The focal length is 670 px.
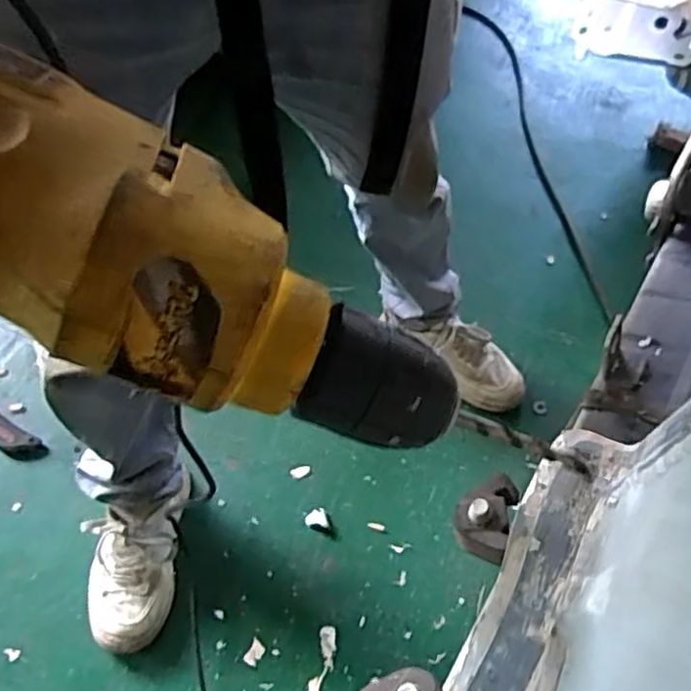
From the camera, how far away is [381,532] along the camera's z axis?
3.146ft

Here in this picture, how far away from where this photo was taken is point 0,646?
90.6 centimetres

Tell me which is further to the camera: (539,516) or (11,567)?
(11,567)

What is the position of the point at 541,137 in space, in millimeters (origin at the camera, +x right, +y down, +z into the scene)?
(425, -435, 1447)

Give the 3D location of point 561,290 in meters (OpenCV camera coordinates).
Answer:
(0.401, -0.096, 1.216)

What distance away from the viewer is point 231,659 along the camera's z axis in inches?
34.37

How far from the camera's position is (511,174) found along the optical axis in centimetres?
142.0

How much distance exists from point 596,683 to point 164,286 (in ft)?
0.489

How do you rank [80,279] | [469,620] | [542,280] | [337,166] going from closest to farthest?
[80,279], [337,166], [469,620], [542,280]

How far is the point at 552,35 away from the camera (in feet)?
5.478

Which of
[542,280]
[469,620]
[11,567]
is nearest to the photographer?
[469,620]

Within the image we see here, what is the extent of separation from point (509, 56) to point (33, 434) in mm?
1297

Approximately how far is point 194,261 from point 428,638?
82.5 centimetres

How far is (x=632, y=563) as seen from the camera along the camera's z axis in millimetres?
174

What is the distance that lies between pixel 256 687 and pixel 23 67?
33.15 inches

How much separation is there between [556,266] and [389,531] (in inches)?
23.99

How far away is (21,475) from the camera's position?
1.037 metres

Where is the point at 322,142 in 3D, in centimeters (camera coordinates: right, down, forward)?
(-1.9, -20.3, 71.9)

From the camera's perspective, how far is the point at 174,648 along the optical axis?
881 millimetres

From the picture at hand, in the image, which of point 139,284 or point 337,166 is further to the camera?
point 337,166

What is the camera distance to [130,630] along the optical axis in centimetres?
85.5

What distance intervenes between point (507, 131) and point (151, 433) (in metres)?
1.043

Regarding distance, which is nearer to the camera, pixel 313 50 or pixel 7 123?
pixel 7 123
